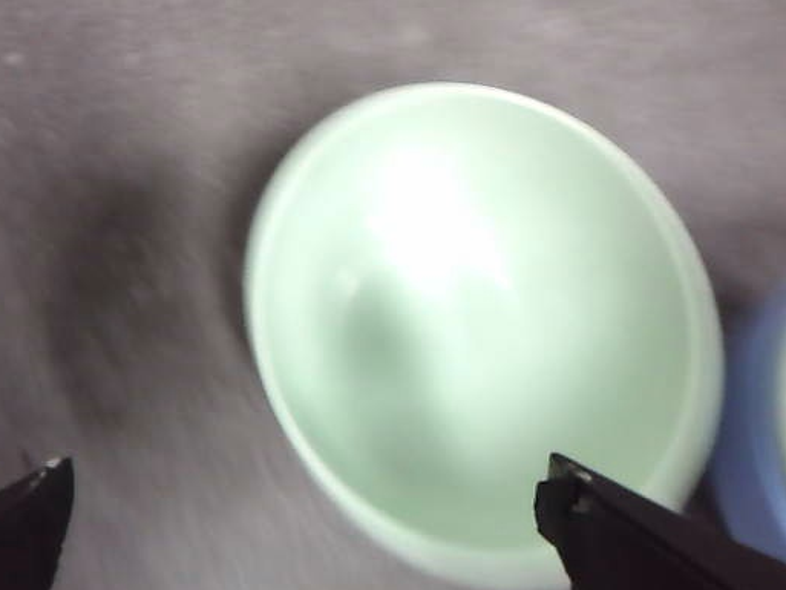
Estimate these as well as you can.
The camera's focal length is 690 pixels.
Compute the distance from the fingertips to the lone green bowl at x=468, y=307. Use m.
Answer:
0.139 m
